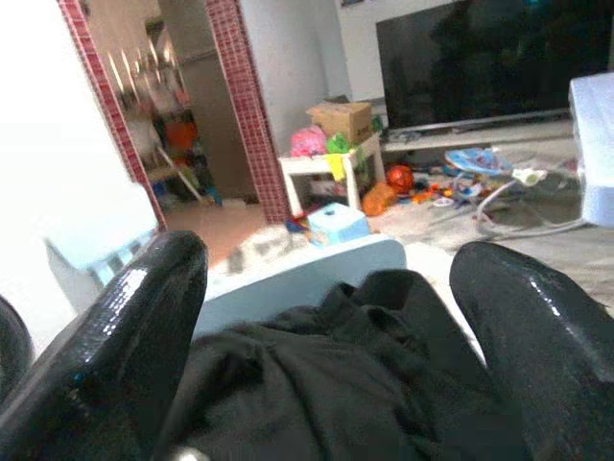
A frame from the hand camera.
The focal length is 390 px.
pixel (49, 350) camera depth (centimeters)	6.1
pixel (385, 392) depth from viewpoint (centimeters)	29.3
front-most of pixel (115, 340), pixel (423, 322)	pixel (115, 340)
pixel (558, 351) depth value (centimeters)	6.3
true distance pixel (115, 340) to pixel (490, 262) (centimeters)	7.4
